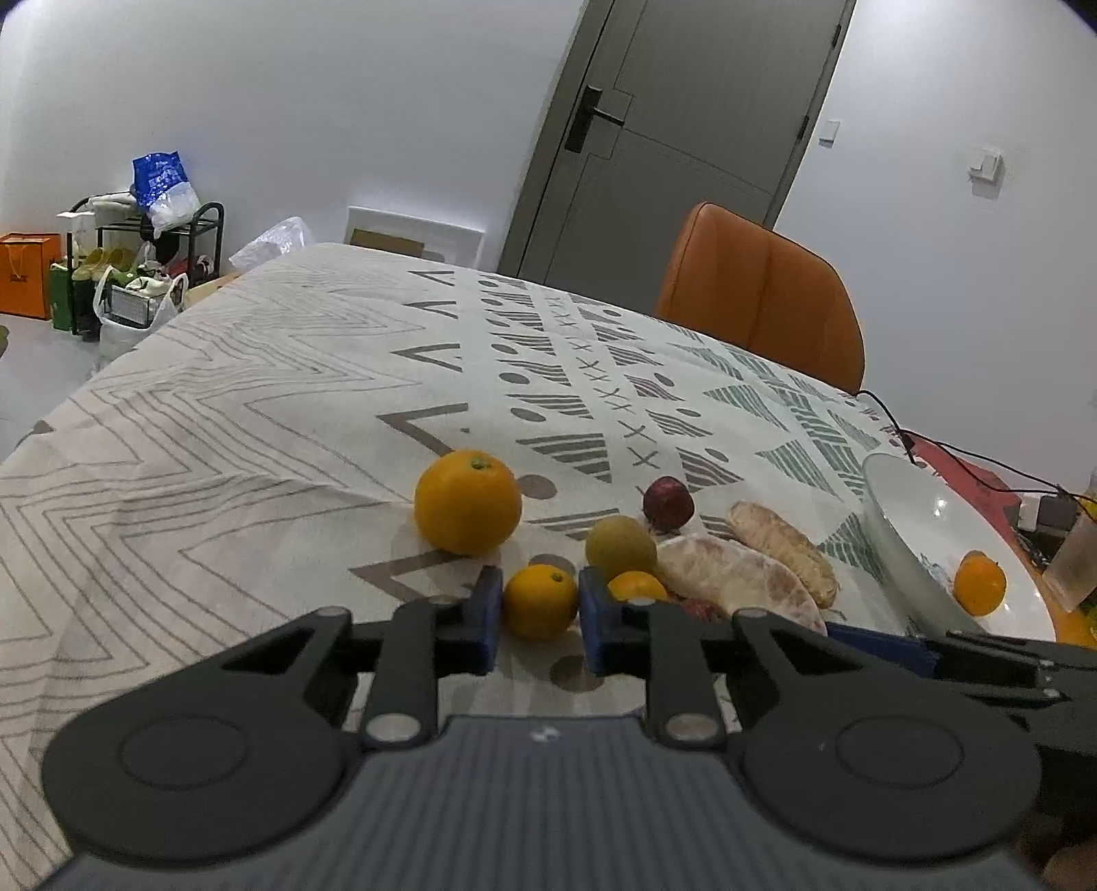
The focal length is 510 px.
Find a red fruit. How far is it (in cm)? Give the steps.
Location: (668, 502)
Edges: (653, 482), (681, 525)
Size in pixels = √((681 - 653)² + (525 - 482)²) = 51 px
True size ≈ 2.3 cm
Depth = focal length × true size / size in pixels = 510 × 2.3 / 51 = 23.0 cm
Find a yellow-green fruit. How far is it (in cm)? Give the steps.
Location: (618, 543)
Edges: (585, 554), (652, 539)
Size in pixels = √((652 - 585)² + (554 - 539)²) = 69 px
True size ≈ 2.5 cm
Depth = focal length × true size / size in pixels = 510 × 2.5 / 69 = 18.5 cm
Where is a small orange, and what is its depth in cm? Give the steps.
Location: (542, 595)
Edges: (540, 564), (540, 639)
Size in pixels = 639 - 564 = 75 px
True size ≈ 2.1 cm
Depth = focal length × true size / size in pixels = 510 × 2.1 / 75 = 14.3 cm
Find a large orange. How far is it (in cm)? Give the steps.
Location: (466, 496)
Edges: (414, 502), (521, 502)
Size in pixels = 521 - 414 = 107 px
True size ≈ 3.7 cm
Depth = focal length × true size / size in pixels = 510 × 3.7 / 107 = 17.6 cm
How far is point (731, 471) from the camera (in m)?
0.292
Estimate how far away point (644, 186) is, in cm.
147.7
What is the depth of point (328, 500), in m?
0.175
